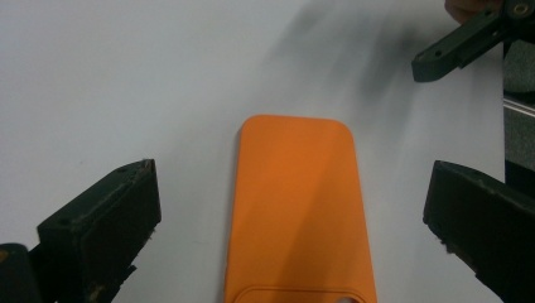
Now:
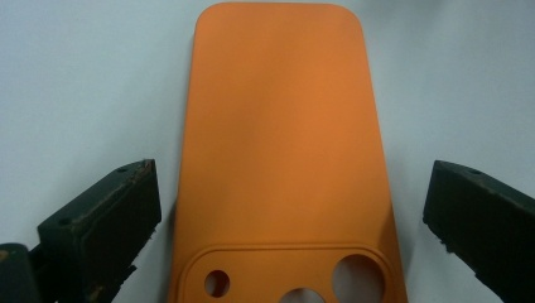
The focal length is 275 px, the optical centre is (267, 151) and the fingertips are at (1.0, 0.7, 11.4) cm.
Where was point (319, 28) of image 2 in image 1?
[324, 134]
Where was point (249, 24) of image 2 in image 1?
[277, 127]
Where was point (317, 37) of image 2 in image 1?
[322, 140]
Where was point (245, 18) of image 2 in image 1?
[274, 123]
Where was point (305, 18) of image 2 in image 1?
[315, 126]
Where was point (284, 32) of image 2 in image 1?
[300, 134]
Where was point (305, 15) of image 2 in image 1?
[315, 124]
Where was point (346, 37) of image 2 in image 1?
[341, 141]
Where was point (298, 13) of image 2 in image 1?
[310, 122]
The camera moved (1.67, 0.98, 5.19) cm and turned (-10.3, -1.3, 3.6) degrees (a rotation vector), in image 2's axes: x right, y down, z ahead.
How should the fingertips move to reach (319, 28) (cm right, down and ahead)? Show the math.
In image 1: (324, 134)
Lens distortion: small
Without the rotation = (324, 134) rotated by (10.3, 1.3, -3.6) degrees = (330, 79)
Disparity in y = 79 - 28 = 51 px
Pixels from centre = 79 - 151 = -72 px
Depth = (focal length * move down - pixels from centre * move ahead) / disparity = (275 * 0.98 - (-72) * 5.19) / 51 = (269.5 - (-373.68)) / 51 = 643.18 / 51 = 12.6 cm
Right of the camera = (x - centre x) * depth / focal length = (319 - 267) * 12.6 / 275 = 2.4 cm
Down from the camera = (y - centre y) * depth / focal length = (28 - 151) * 12.6 / 275 = -5.6 cm
Offset = (right, down, depth) - fingertips = (2.4, -5.6, 12.6) - (1.0, 0.7, 11.4) = (1.4, -6.3, 1.2) cm
If I closed now, would that point be between the fingertips? no
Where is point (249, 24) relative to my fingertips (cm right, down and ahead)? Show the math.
In image 1: (277, 127)
Lens distortion: small
Without the rotation = (277, 127) rotated by (10.3, 1.3, -3.6) degrees = (281, 75)
Disparity in y = 75 - 24 = 51 px
Pixels from centre = 75 - 151 = -76 px
Depth = (focal length * move down - pixels from centre * move ahead) / disparity = (275 * 0.98 - (-76) * 5.19) / 51 = (269.5 - (-394.44)) / 51 = 663.94 / 51 = 13.0 cm
Right of the camera = (x - centre x) * depth / focal length = (249 - 267) * 13.0 / 275 = -0.9 cm
Down from the camera = (y - centre y) * depth / focal length = (24 - 151) * 13.0 / 275 = -6.0 cm
Offset = (right, down, depth) - fingertips = (-0.9, -6.0, 13.0) - (1.0, 0.7, 11.4) = (-1.9, -6.7, 1.6) cm
If I closed now, would that point be between the fingertips? no
